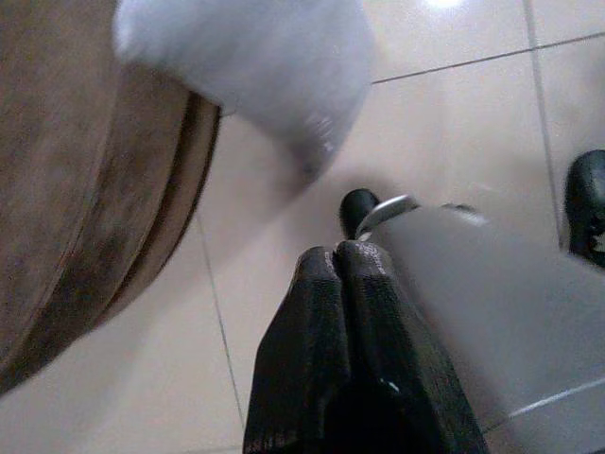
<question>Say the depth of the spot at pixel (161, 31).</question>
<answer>26.0 centimeters.</answer>
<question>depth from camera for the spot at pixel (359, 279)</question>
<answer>7.4 centimeters.</answer>
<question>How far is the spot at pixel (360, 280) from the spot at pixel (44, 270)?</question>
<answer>33.9 centimeters.</answer>
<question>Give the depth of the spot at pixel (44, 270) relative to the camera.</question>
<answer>32.5 centimeters.</answer>
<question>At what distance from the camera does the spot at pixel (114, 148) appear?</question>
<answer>32.6 centimeters.</answer>
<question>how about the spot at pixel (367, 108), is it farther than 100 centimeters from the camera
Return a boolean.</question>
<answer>False</answer>
